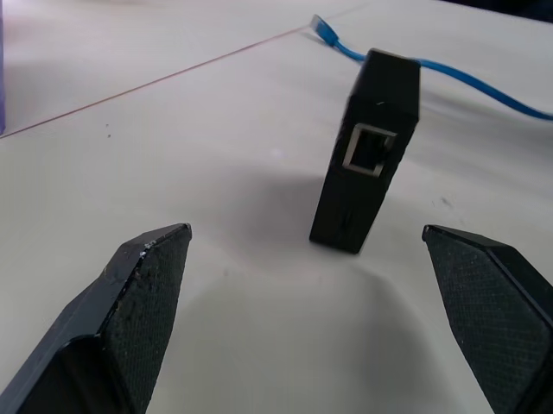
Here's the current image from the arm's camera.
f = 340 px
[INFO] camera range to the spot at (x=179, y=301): 10.1 cm
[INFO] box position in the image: (x=367, y=155)
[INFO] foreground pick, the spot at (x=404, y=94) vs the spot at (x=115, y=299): the spot at (x=115, y=299)
